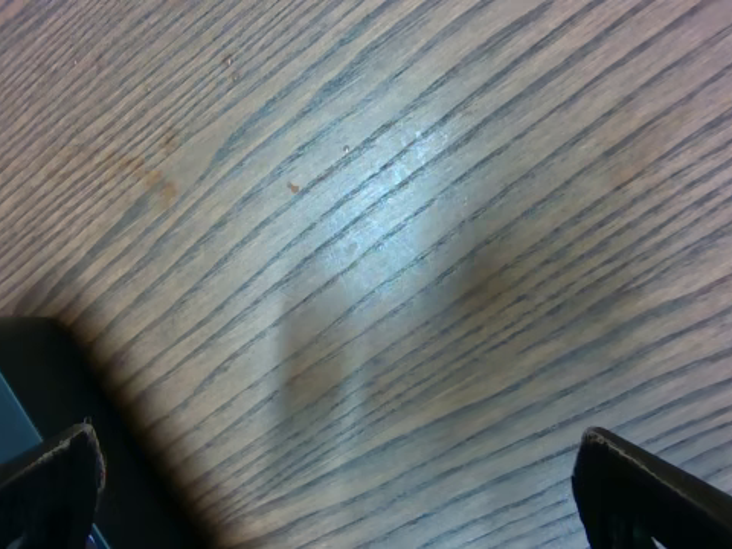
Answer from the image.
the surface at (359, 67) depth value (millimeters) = 163
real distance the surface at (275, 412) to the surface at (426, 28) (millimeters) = 140
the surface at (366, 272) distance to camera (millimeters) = 168
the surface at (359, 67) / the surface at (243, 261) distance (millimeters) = 77
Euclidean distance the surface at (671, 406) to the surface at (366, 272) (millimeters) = 103
